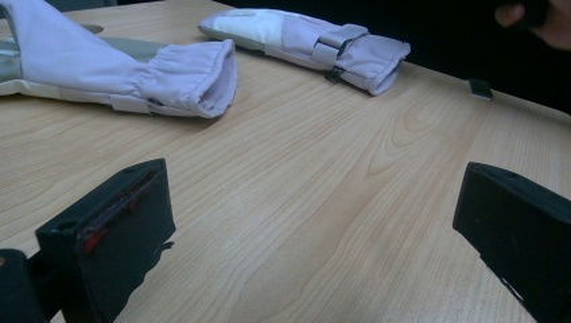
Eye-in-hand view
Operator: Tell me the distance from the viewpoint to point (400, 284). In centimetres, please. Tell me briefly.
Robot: Measured from the camera, point (400, 284) is 14 cm away.
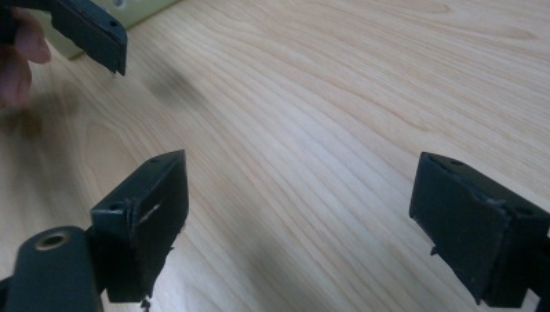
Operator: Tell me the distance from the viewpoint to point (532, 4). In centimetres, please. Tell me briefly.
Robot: Measured from the camera, point (532, 4) is 19 cm away.
